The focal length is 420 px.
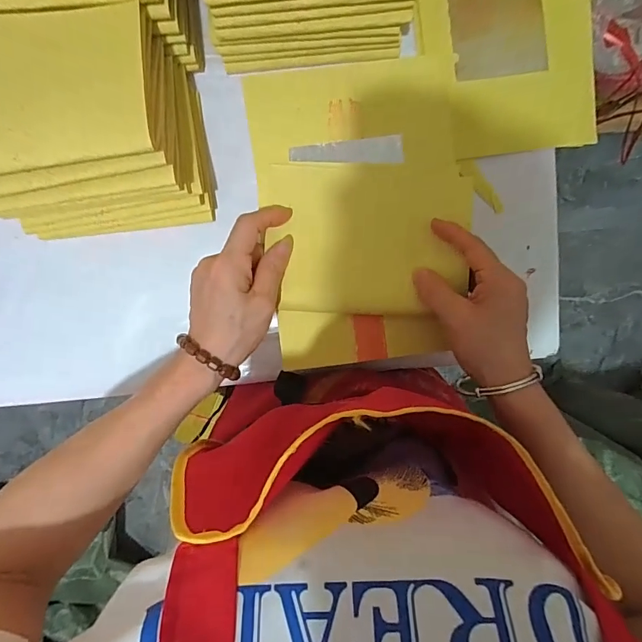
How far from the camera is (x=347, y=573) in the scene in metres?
0.158

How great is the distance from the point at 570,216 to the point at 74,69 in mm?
1456

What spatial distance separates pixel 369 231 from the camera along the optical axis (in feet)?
1.069

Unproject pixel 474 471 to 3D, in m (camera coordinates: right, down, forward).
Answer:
(0.102, 0.100, 0.278)

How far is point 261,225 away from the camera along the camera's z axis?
30.0cm

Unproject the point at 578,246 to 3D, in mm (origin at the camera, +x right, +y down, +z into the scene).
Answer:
(786, -227, 1281)

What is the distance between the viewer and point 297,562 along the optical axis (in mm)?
162

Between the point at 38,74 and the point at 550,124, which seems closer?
the point at 38,74

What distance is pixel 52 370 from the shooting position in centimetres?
46.5

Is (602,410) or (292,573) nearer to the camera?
(292,573)

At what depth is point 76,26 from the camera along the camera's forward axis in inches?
11.33

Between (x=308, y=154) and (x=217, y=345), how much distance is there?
0.548 feet

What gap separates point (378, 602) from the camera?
152 mm

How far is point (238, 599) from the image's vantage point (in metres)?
0.153

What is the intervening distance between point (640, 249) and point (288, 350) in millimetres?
1484

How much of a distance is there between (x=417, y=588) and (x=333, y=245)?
0.235m

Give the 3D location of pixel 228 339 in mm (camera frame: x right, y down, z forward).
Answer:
(-63, 12, 288)

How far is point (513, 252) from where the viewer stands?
1.348 feet

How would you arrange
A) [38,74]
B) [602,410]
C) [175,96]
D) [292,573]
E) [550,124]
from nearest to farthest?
[292,573] < [38,74] < [175,96] < [550,124] < [602,410]

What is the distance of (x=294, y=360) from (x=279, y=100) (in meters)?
0.206

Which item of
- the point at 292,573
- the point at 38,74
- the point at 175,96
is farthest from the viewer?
the point at 175,96

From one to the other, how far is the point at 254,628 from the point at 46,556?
0.635ft

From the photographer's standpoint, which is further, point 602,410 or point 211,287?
point 602,410
